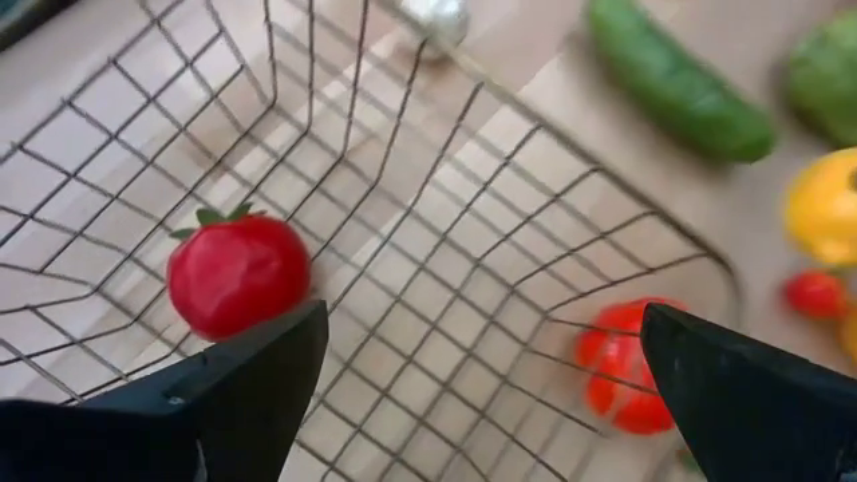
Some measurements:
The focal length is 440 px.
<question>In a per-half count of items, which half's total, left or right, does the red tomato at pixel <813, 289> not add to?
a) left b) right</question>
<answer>a)</answer>
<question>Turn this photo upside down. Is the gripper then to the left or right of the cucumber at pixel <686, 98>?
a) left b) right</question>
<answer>b)</answer>
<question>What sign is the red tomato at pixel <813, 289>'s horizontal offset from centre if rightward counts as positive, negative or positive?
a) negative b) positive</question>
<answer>b)</answer>
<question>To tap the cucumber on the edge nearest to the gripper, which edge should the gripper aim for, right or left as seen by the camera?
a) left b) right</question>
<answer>a)</answer>
